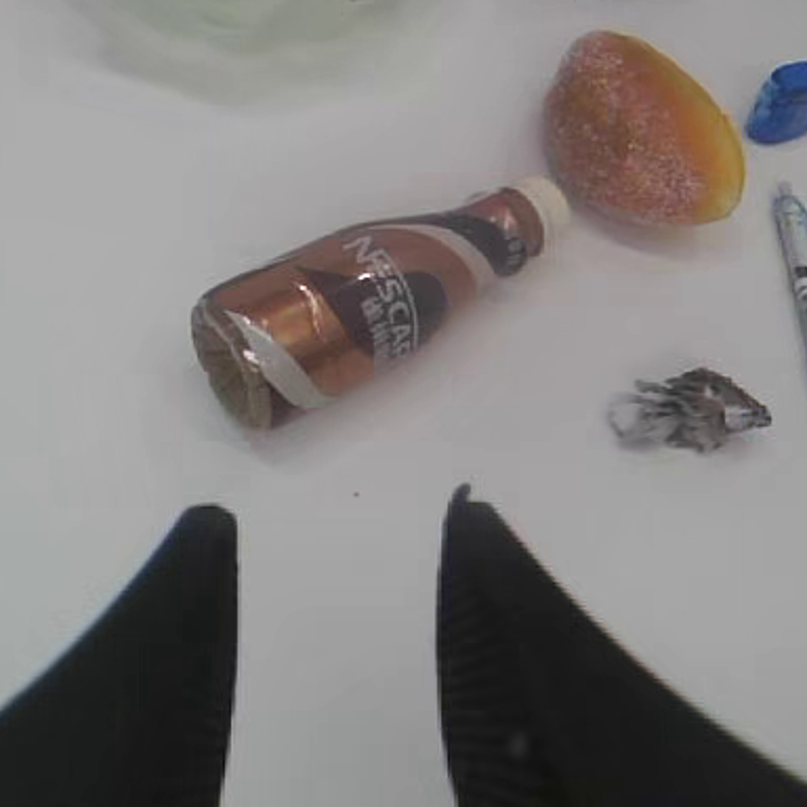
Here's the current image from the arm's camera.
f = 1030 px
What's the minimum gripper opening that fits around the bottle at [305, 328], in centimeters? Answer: approx. 5.4 cm
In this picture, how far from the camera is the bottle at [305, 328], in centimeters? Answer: approx. 37.2 cm
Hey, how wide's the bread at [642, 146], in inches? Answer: approx. 3.7 in
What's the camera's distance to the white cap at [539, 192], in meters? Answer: approx. 0.441 m
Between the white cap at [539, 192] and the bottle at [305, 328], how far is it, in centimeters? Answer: approx. 13.3 cm
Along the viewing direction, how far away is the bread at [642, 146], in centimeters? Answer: approx. 44.2 cm
